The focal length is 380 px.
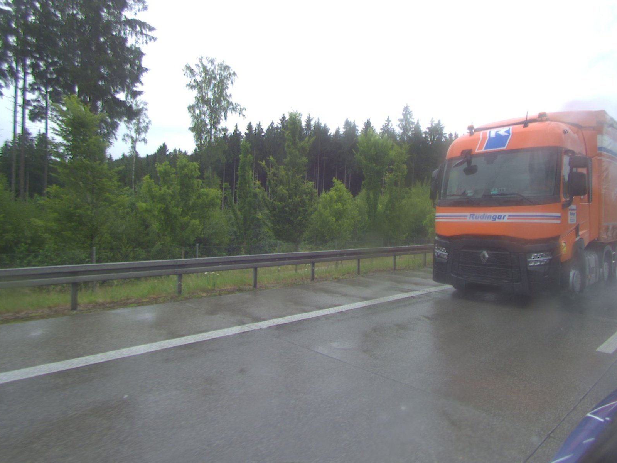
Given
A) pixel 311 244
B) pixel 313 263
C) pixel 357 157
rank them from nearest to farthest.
pixel 313 263 < pixel 357 157 < pixel 311 244

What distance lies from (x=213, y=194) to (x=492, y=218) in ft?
26.3

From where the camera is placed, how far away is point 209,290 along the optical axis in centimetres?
956

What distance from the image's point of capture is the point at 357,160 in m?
17.9

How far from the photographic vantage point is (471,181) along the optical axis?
9473mm

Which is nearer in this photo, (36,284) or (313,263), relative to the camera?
(36,284)

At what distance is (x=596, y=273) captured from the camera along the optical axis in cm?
857

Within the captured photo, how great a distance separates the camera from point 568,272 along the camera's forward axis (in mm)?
7340

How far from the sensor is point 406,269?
13.6 m

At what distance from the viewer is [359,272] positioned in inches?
478

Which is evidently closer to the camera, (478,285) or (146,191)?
(478,285)

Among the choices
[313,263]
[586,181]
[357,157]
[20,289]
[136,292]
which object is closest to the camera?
[20,289]

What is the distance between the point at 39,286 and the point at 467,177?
9.16m

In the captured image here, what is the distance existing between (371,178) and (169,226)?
9.94m

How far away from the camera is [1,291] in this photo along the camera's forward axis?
593 cm

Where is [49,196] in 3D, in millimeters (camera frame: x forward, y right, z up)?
(9484, -6614, 857)

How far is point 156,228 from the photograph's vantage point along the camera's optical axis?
11500 millimetres

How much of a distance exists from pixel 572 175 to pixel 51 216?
11.4 metres

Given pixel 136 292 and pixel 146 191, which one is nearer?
pixel 136 292

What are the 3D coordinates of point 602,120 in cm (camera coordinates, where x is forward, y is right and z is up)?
(862, 640, 232)

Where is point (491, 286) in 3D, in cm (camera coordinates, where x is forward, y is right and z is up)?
(780, 364, -105)

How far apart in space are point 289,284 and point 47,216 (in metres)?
6.30

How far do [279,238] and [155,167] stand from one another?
18.0ft
